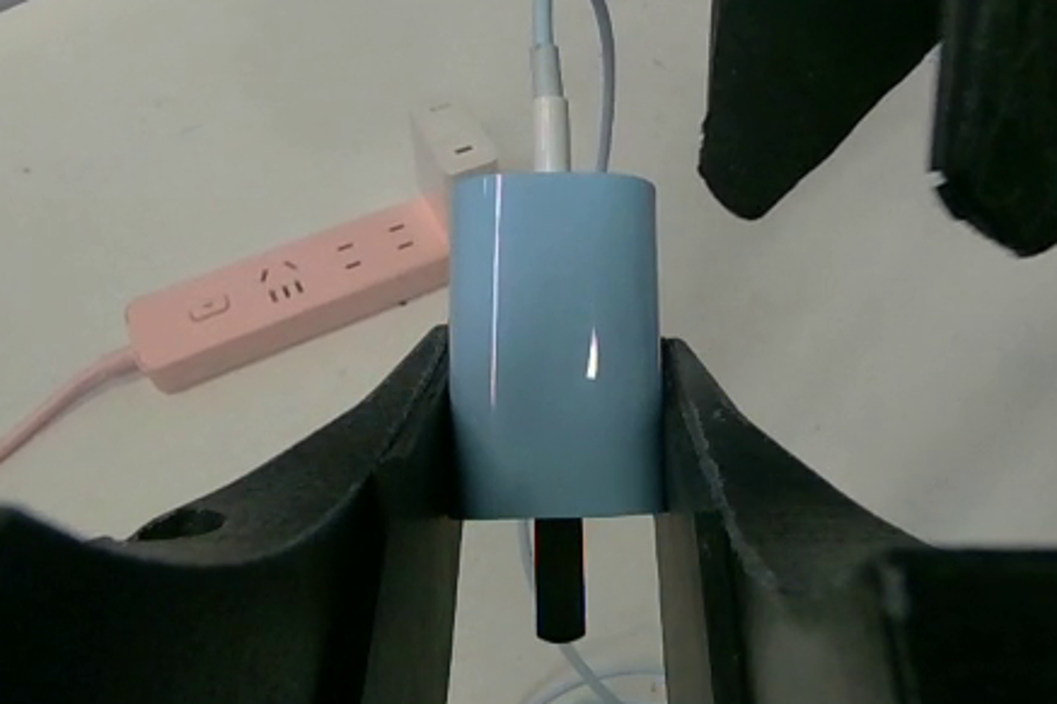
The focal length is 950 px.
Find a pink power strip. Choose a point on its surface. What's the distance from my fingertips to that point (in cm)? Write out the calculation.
Where the fingertips would meet: pixel (570, 356), depth ≈ 14.9 cm
Pink power strip: pixel (201, 327), depth ≈ 45.4 cm
Forward = object depth − fingertip depth = 45.4 − 14.9 = 30.5 cm
Right of the fingertips ≈ -19.0 cm
Down from the fingertips ≈ 2.3 cm
Total distance = √(forward² + right² + down²) = √(30.5² + (-19.0)² + 2.3²) = 36.0 cm
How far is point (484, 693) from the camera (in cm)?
6.0
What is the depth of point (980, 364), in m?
0.494
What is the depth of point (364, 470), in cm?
8.6
